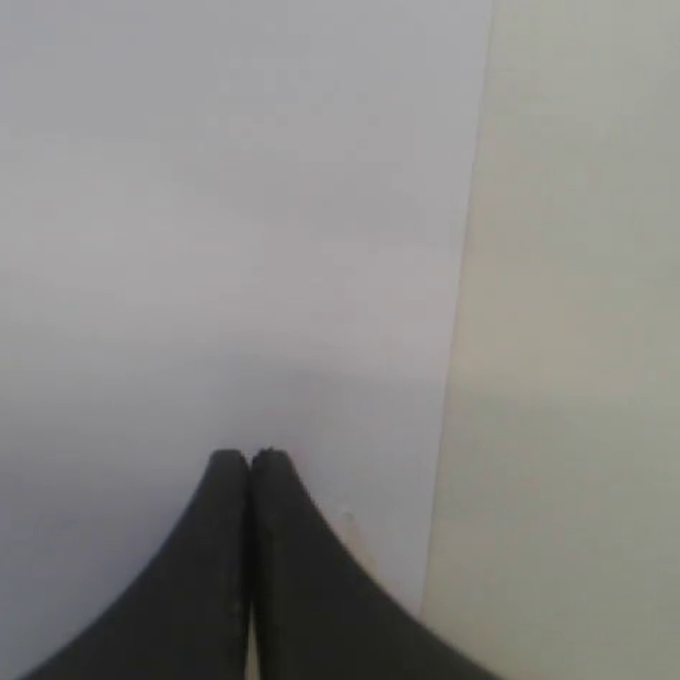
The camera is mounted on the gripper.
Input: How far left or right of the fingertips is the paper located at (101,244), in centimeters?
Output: Left by 3.1 centimeters.
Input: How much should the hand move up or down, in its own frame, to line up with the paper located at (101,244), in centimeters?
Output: Up by 3.4 centimeters.
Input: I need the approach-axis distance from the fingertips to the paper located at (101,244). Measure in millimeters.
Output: About 43 millimeters.
